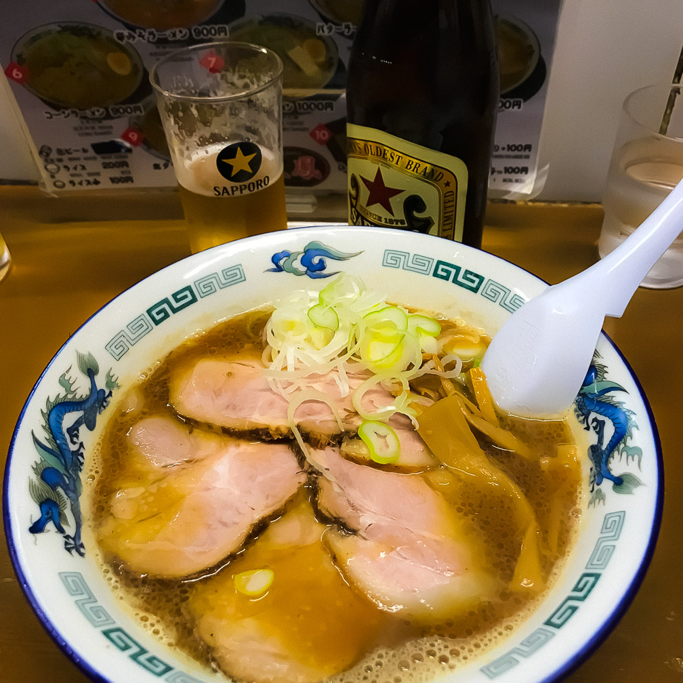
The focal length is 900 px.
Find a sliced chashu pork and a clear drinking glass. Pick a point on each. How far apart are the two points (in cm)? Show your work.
Sliced chashu pork: pixel (263, 406), depth ~ 33.8 cm
Clear drinking glass: pixel (223, 137), depth ~ 38.1 cm
Offset in the image plane ~ 11.3 cm
Depth offset = 38.1 - 33.8 = 4.3 cm
Total distance = sqrt(offset in the image plane**2 + depth offset**2) = sqrt(11.3**2 + 4.3**2) = 12.1 cm
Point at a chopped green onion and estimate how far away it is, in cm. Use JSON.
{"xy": [379, 441], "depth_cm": 32.3}
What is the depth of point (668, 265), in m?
0.40
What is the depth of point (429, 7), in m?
0.34
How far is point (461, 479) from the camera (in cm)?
31.7
